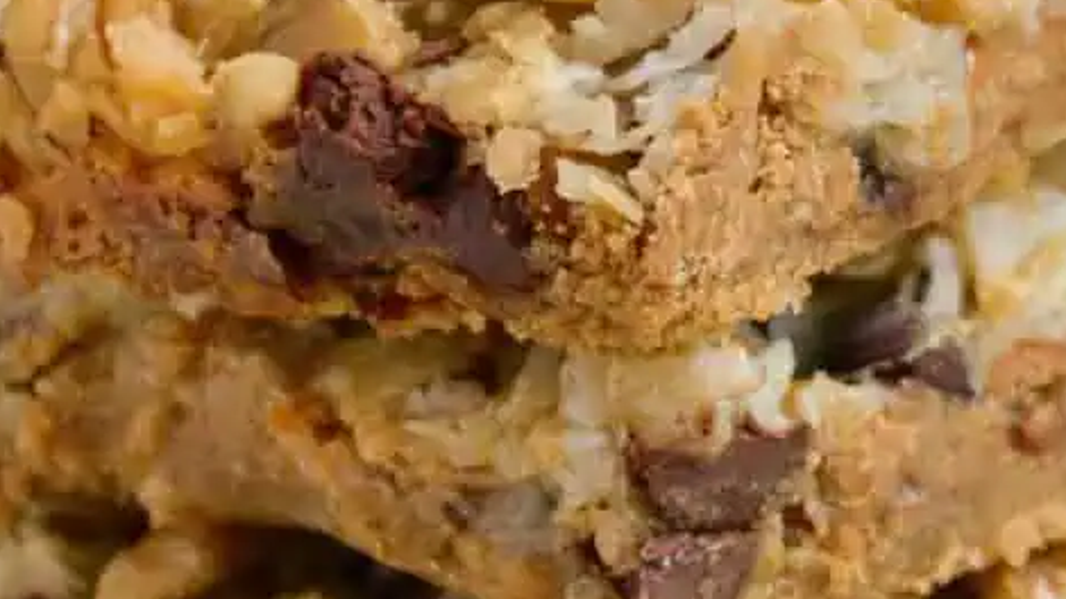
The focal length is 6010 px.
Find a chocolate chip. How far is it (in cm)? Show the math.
Location: (384, 182)
Edges: (284, 125), (529, 268)
Span in the image = sqrt((529 - 284)^2 + (268 - 125)^2) = 284 px
Physical span: about 1.4 cm
Distance = focal length * physical span / span in the image = 6010 * 1.4 / 284 = 29.6 cm
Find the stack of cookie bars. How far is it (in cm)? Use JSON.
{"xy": [613, 359], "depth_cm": 28.8}
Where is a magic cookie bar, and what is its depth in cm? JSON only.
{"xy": [699, 441], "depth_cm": 28.9}
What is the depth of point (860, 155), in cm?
29.2
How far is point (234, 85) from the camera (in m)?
0.290
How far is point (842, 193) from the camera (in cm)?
29.0
